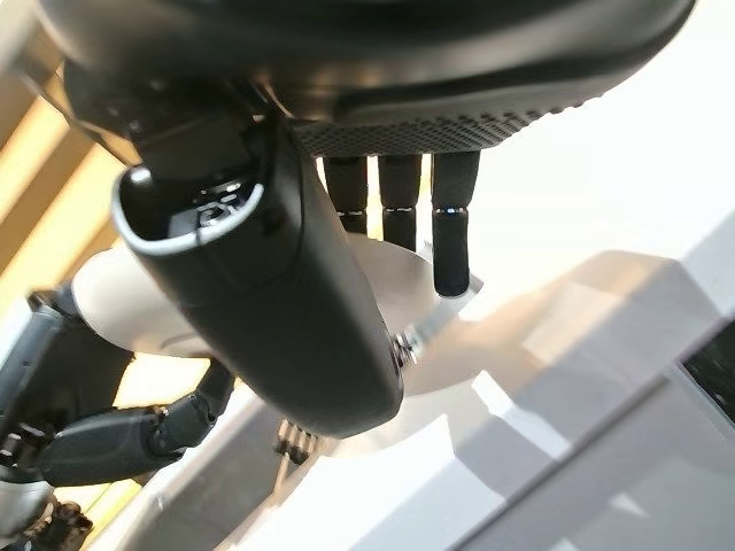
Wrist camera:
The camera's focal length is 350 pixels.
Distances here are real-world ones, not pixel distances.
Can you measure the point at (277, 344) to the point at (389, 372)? 3.3 cm
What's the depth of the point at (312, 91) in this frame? 5.0 cm
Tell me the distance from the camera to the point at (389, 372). 8.6 cm
